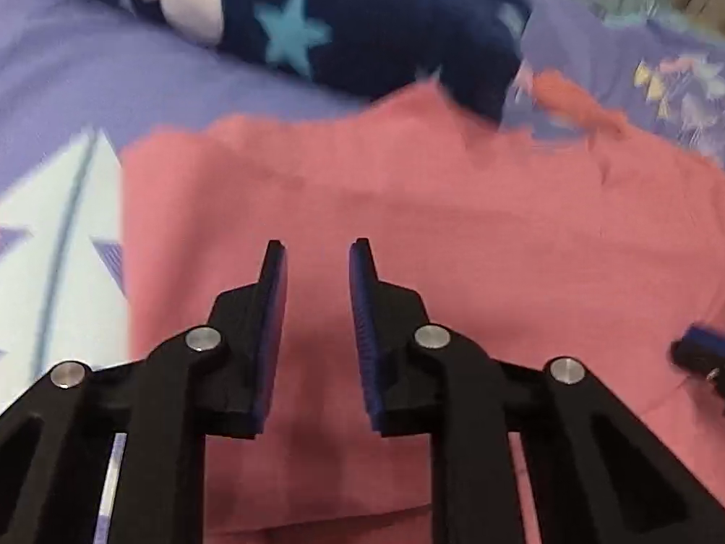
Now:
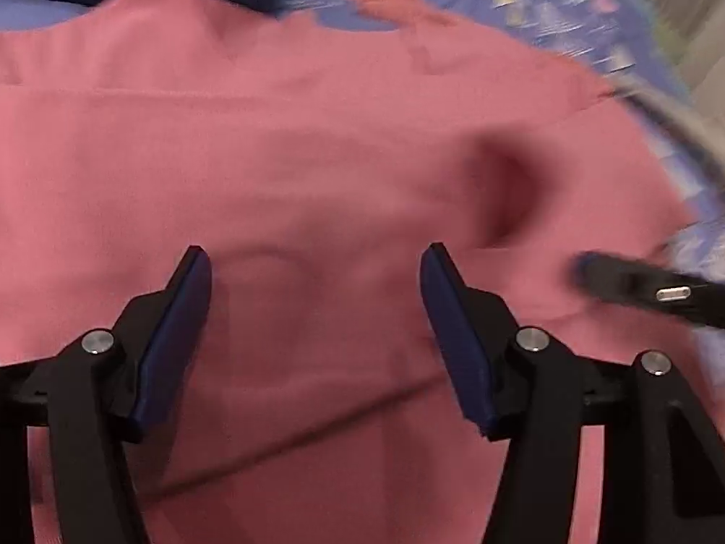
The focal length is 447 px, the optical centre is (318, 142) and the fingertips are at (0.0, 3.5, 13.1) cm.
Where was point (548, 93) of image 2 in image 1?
[697, 204]
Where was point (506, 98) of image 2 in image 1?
[668, 209]
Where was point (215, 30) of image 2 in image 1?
[466, 141]
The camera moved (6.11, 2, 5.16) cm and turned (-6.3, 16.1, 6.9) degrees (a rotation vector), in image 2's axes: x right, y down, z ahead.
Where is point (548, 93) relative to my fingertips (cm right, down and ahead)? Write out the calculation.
Match in image 1: (697, 204)
Lens distortion: too large to triangulate
Depth by eye ≈ 31.4 cm
Right of the camera ≈ 17.9 cm
Down from the camera ≈ -3.8 cm
Offset = (right, down, depth) - fingertips = (17.9, -3.8, 31.4) - (0.0, 3.5, 13.1) = (17.9, -7.3, 18.3) cm
Between the fingers? no
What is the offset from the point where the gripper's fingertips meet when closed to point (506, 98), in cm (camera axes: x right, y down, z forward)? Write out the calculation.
Match in image 1: (668, 209)
Lens distortion: too large to triangulate
Depth by eye ≈ 28.4 cm
Right of the camera ≈ 12.8 cm
Down from the camera ≈ -3.0 cm
Offset = (right, down, depth) - fingertips = (12.8, -3.0, 28.4) - (0.0, 3.5, 13.1) = (12.8, -6.5, 15.3) cm
Between the fingers? no
